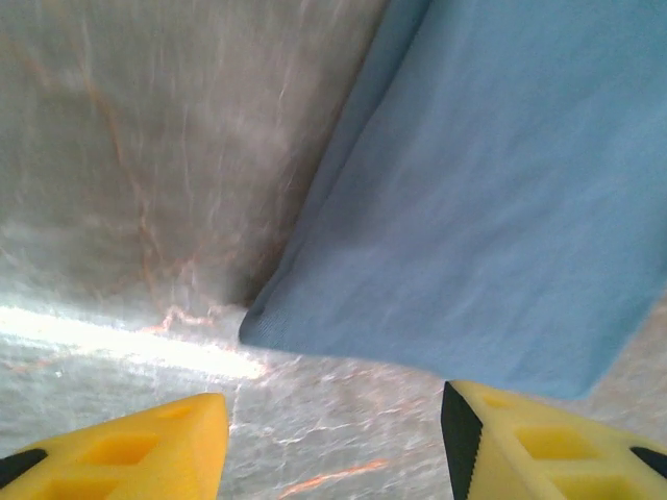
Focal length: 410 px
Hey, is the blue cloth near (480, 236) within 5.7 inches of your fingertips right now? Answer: yes
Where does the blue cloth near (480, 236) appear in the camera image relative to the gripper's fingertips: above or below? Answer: above
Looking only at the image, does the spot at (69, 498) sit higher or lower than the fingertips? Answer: lower
